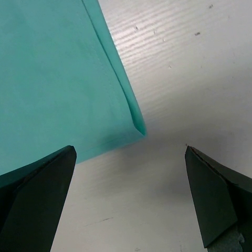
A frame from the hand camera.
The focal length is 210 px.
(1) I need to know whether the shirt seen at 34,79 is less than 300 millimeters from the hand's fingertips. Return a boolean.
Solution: True
